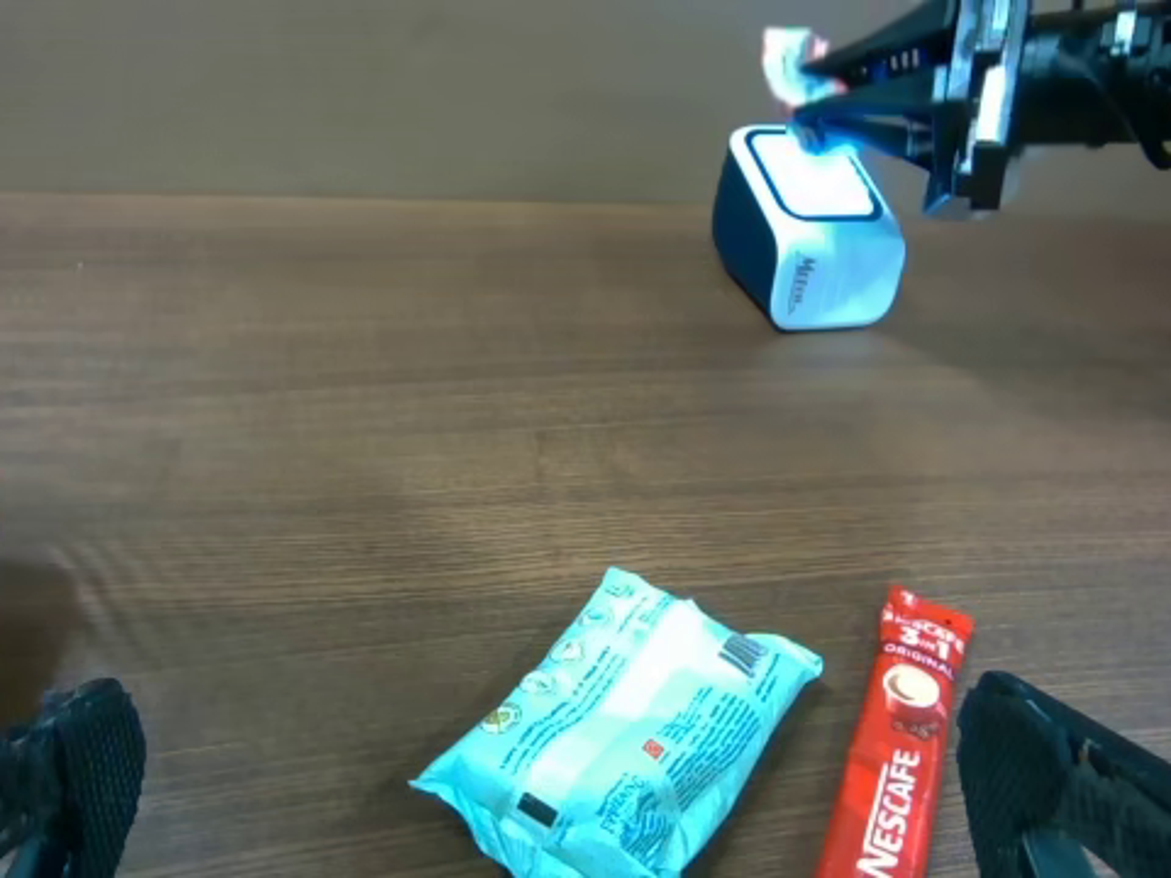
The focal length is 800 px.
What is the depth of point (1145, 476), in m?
0.406
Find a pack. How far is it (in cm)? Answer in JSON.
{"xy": [794, 57], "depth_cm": 42.2}
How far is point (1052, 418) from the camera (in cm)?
44.2
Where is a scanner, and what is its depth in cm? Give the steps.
Location: (818, 232)
Edge pixels: (713, 228), (901, 228)
Size in pixels = 901 - 713 = 188 px
True size: about 11.8 cm
Depth = focal length * true size / size in pixels = 800 * 11.8 / 188 = 50.2 cm
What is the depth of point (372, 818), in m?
0.235
